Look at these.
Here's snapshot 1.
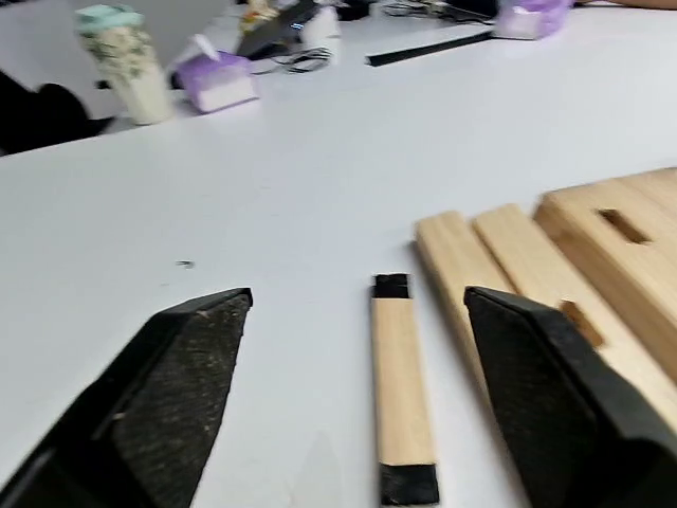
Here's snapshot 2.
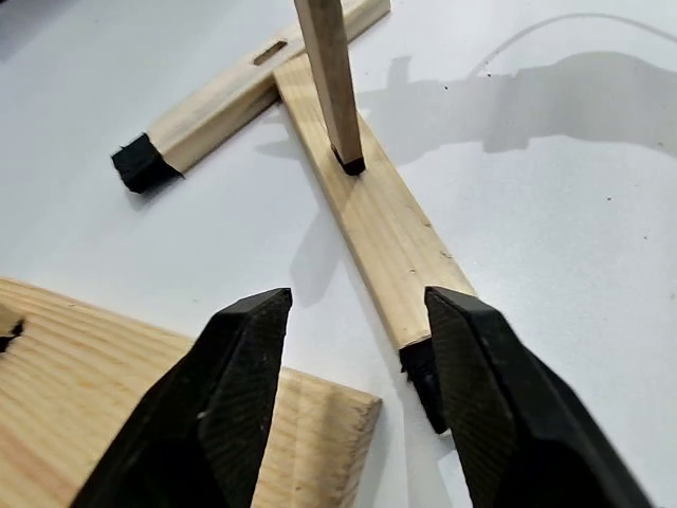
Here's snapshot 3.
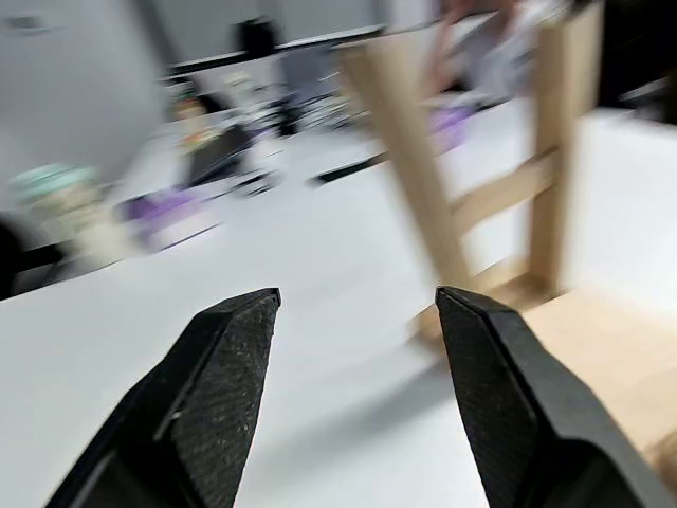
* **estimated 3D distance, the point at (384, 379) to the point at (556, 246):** 17.7 centimeters
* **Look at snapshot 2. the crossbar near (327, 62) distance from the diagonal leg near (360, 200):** 6.1 centimeters
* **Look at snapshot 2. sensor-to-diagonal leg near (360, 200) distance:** 16.4 centimeters
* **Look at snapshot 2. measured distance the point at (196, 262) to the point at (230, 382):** 15.0 centimeters
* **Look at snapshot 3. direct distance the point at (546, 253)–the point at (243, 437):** 27.5 centimeters
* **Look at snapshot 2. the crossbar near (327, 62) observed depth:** 12.6 centimeters
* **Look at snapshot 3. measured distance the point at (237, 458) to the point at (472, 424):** 5.4 centimeters
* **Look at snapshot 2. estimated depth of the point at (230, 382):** 6.0 centimeters
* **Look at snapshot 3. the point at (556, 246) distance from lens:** 25.9 centimeters
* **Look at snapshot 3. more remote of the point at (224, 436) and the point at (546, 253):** The point at (546, 253)
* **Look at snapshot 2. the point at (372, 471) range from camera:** 12.2 centimeters
